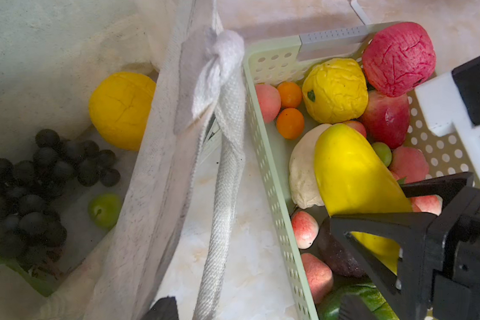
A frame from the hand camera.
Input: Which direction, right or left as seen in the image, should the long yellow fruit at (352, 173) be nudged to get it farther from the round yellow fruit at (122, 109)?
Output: right
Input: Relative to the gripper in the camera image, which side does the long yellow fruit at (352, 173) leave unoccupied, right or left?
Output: left
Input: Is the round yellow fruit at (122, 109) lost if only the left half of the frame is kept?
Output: no
